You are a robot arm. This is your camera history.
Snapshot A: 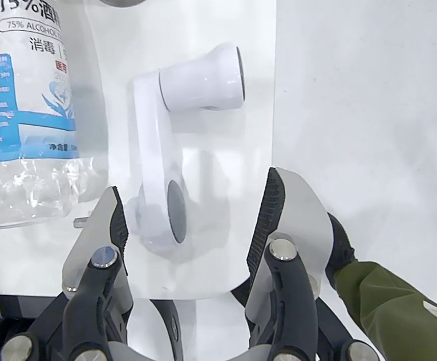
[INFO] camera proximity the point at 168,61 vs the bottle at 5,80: the bottle at 5,80
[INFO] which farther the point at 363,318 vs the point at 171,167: the point at 363,318
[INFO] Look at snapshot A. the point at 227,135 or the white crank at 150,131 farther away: the point at 227,135
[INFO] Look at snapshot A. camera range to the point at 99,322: 6 centimeters
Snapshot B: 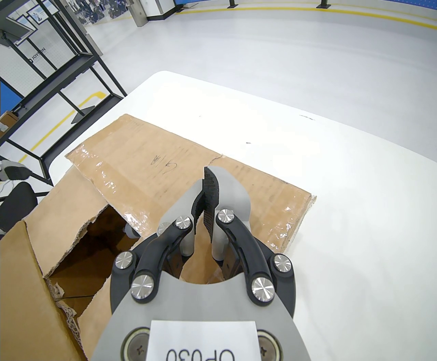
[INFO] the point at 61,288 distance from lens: 18 centimeters
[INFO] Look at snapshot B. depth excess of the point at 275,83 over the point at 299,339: 127 centimeters
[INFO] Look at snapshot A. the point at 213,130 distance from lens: 16 centimeters
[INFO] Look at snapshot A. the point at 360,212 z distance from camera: 79 centimeters
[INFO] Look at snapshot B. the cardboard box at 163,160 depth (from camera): 20 centimeters
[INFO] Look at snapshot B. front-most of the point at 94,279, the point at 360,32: the point at 94,279
